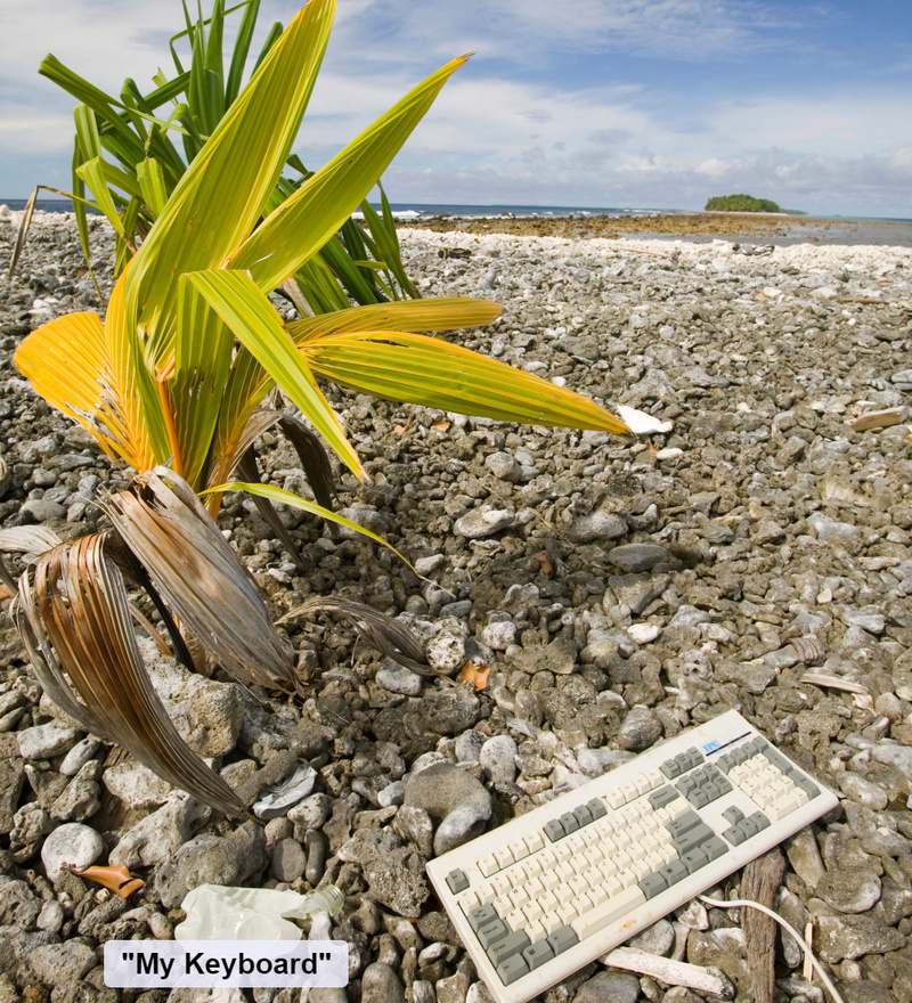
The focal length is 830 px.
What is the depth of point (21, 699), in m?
1.231
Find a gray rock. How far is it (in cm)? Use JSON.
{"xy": [212, 863], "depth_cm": 103.8}
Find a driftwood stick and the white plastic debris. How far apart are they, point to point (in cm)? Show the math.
Driftwood stick: pixel (665, 970), depth ≈ 97.9 cm
White plastic debris: pixel (250, 912), depth ≈ 99.7 cm
Offset in the image plane ≈ 49.8 cm
Depth offset = 99.7 - 97.9 = 1.8 cm
Straight-line distance = √(offset in the image plane² + depth offset²) = √(49.8² + 1.8²) = 49.8 cm
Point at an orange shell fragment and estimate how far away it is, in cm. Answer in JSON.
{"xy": [113, 879], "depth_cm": 103.6}
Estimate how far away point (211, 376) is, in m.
1.131
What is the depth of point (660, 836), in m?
1.091
